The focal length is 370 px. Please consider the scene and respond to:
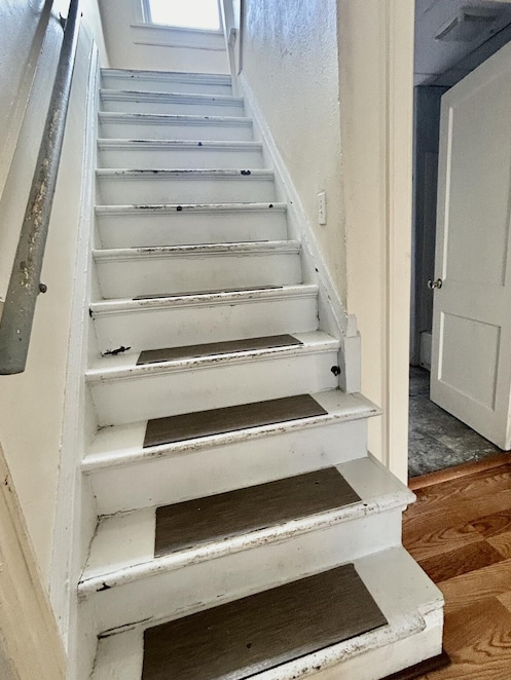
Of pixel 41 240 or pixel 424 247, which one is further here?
pixel 424 247

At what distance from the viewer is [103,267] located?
151 cm

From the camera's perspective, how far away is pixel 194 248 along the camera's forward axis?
1.54 metres

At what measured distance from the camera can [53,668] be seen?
0.68 meters

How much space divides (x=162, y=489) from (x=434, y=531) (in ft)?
3.51

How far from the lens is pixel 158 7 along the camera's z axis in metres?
3.61

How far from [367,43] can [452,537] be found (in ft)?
5.76

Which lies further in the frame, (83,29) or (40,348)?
(83,29)

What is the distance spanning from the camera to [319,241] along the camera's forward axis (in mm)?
1470

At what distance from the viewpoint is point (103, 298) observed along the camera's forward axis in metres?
1.54

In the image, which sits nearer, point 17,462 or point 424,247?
point 17,462

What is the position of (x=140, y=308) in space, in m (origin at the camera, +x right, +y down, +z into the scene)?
(-0.42, -0.11, 1.37)

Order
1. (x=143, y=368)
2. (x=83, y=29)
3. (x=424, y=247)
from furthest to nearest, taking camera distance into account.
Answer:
1. (x=424, y=247)
2. (x=83, y=29)
3. (x=143, y=368)

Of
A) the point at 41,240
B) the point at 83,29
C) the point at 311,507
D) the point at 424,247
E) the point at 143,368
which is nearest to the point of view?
the point at 41,240

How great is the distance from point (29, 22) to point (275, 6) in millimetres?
1105

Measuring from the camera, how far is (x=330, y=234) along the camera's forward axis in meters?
1.37

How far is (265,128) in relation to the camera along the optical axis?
80.8 inches

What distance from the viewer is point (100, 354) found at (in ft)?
4.49

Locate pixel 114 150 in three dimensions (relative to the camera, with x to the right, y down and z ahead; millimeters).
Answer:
(-724, -984, 1979)

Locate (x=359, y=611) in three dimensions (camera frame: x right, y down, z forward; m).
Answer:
(0.27, 0.69, 0.89)

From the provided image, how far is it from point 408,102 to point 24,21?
1.20 meters

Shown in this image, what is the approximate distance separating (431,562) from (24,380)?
1.39 metres

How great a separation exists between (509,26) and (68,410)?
8.96 ft
